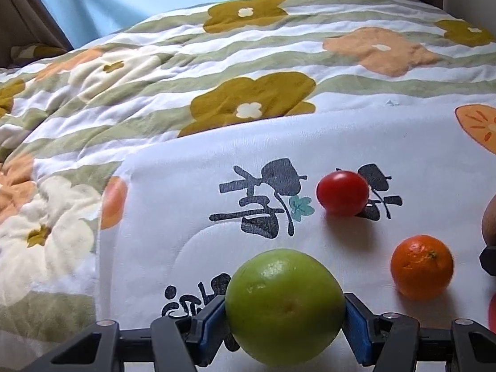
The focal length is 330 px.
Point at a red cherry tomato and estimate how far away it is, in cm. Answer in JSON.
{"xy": [342, 192], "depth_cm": 20.3}
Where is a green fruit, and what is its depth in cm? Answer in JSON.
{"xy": [285, 304], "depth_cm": 11.8}
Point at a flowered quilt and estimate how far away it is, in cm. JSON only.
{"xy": [30, 144], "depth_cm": 61.7}
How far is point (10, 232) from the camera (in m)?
0.467
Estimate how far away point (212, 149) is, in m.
0.261
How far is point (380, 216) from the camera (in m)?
0.217
